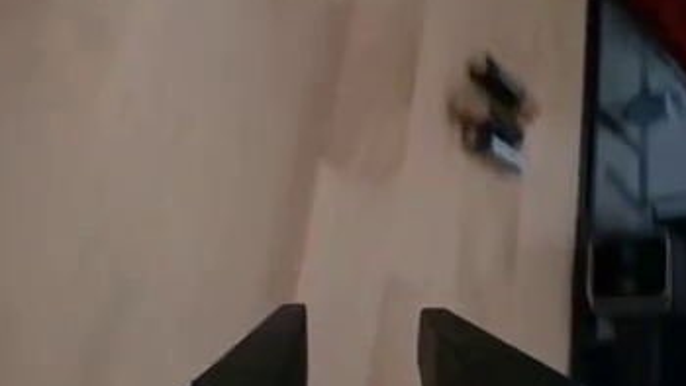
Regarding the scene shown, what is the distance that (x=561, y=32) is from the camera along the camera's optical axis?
42.4cm

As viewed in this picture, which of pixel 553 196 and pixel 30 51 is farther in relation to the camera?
pixel 553 196

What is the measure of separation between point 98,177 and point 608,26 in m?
0.40

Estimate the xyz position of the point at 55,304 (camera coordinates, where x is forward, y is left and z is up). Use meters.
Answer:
(0.185, 0.087, -0.034)

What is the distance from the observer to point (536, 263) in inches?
14.14

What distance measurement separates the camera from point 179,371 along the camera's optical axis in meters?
0.21

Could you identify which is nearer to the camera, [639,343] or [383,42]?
[383,42]

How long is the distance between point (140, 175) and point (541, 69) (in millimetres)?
276

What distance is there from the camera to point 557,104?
0.41 m

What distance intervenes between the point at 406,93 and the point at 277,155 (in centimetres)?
8.8

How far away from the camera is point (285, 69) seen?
0.26 metres

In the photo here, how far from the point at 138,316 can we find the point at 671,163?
2.40m

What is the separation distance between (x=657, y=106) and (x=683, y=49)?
1.132 feet

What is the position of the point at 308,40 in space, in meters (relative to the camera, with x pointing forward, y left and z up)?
(0.273, 0.015, 0.065)

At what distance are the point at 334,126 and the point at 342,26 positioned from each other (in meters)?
0.05

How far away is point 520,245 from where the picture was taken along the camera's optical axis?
0.35m

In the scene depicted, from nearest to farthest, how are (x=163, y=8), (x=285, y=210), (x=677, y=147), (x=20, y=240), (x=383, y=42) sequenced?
(x=20, y=240) < (x=163, y=8) < (x=285, y=210) < (x=383, y=42) < (x=677, y=147)

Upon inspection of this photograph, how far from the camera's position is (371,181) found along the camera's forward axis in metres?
0.28

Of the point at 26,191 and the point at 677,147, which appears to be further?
the point at 677,147

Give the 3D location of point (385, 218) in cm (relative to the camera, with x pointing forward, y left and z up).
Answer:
(28.6, -1.8, -1.2)

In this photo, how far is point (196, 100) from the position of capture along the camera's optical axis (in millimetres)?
231

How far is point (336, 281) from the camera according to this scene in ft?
0.85

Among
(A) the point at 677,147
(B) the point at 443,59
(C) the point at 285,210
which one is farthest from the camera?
(A) the point at 677,147
